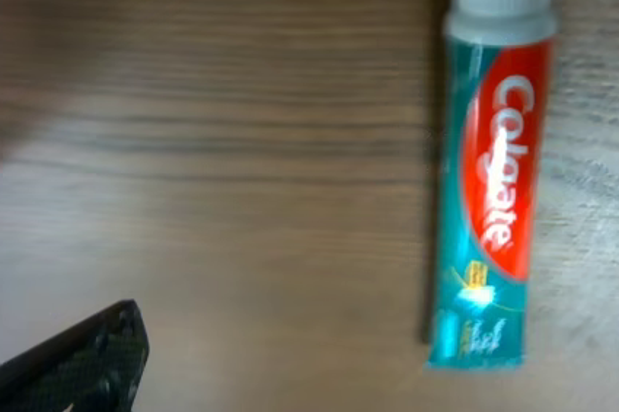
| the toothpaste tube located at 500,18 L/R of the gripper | Right |
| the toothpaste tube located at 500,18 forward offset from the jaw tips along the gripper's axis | 2.3 cm |
